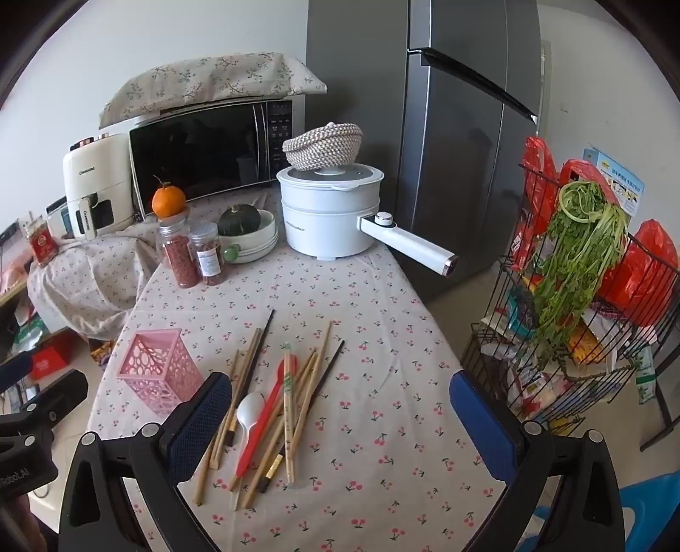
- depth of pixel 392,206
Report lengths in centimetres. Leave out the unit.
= 67.2
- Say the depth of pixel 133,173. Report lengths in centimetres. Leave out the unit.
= 43.5
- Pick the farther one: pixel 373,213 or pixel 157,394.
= pixel 373,213
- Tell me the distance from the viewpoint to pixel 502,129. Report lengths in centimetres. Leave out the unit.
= 63.1
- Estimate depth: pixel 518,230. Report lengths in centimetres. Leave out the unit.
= 39.9
